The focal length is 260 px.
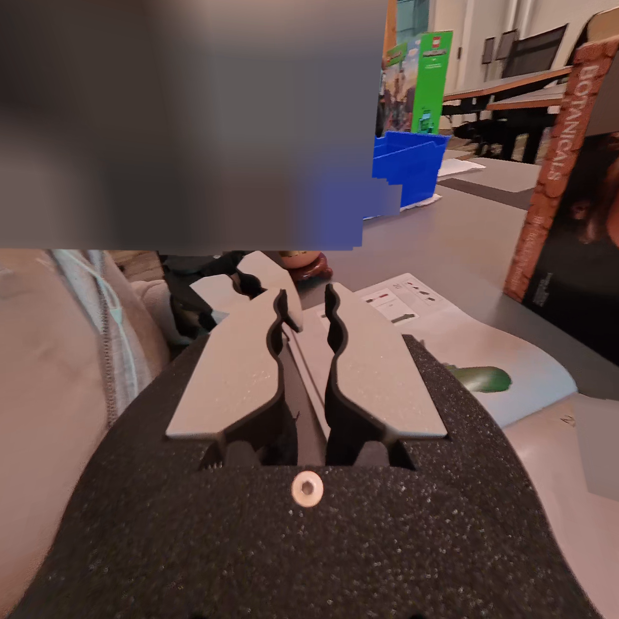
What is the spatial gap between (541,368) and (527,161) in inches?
101.39

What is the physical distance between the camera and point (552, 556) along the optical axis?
4.5 centimetres

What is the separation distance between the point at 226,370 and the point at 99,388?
0.157 metres

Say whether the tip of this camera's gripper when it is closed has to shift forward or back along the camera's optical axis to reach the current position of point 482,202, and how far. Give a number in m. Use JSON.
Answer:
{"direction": "forward", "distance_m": 0.320}

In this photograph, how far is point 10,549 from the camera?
0.116m

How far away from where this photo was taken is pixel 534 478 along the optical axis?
0.151m

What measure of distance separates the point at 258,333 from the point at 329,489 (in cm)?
5.6

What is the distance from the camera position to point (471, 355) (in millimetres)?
212

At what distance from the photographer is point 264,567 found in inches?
1.59

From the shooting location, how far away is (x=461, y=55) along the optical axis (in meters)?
4.315

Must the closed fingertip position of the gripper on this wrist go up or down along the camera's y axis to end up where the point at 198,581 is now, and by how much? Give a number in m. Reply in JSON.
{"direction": "down", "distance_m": 0.051}

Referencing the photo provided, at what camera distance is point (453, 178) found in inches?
23.46

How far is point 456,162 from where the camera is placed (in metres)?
0.619

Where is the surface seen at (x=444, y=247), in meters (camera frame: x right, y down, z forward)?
(0.192, -0.088, 0.370)

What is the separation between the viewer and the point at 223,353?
3.32 inches

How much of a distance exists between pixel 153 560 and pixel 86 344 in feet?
0.625

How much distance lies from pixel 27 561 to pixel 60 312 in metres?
0.129

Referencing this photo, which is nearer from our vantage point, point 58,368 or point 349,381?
point 349,381

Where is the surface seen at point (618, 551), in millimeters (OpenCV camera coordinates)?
(148, 116, 124)

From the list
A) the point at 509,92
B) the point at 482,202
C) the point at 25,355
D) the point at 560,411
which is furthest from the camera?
the point at 509,92

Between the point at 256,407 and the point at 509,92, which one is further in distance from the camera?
the point at 509,92

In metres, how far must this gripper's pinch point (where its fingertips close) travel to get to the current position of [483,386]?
0.148

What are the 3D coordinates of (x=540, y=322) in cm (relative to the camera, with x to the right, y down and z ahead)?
(21.1, 1.2, 23.8)

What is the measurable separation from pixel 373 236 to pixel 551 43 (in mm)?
3048

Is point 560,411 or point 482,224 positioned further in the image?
point 482,224

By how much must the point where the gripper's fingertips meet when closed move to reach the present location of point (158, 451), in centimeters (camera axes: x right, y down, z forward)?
(-3.3, 4.3, -8.5)

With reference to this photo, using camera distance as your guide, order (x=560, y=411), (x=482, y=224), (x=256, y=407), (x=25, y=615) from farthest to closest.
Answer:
(x=482, y=224), (x=560, y=411), (x=256, y=407), (x=25, y=615)
